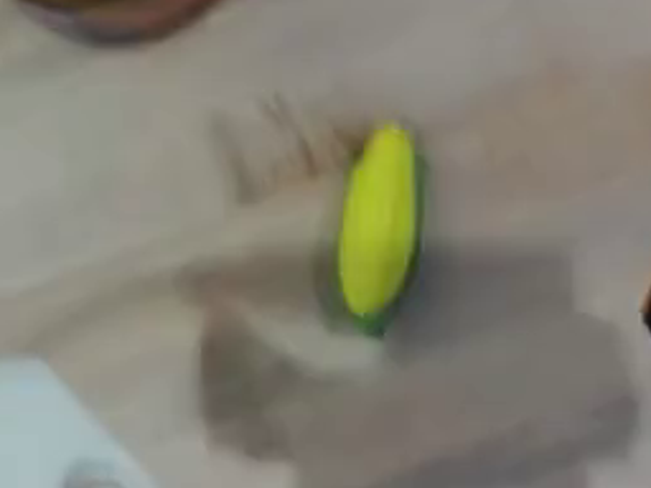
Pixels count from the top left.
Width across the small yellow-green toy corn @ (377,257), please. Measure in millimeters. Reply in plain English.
The small yellow-green toy corn @ (377,257) measures 35 mm across.
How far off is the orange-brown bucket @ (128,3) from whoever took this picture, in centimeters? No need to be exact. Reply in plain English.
Relative to the camera, the orange-brown bucket @ (128,3) sits at a depth of 43 cm.
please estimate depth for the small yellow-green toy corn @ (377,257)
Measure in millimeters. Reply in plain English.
The small yellow-green toy corn @ (377,257) sits 410 mm from the camera.
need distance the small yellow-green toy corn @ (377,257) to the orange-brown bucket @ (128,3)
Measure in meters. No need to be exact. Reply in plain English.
The Euclidean distance from the small yellow-green toy corn @ (377,257) to the orange-brown bucket @ (128,3) measures 0.16 m.
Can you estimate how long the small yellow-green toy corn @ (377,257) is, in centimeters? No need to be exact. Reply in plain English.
End to end, the small yellow-green toy corn @ (377,257) spans about 10 cm.
